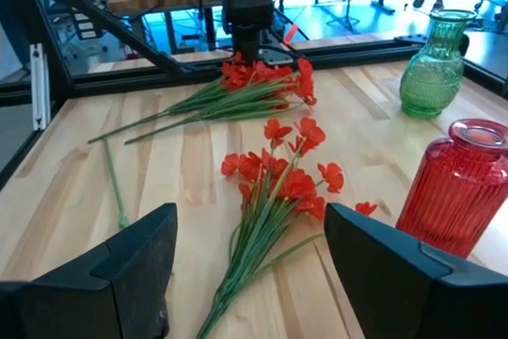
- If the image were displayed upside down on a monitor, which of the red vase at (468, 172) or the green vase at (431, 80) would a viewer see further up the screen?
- The red vase.
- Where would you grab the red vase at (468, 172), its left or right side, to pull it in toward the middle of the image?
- Left.
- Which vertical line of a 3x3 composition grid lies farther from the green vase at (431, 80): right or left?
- Left.
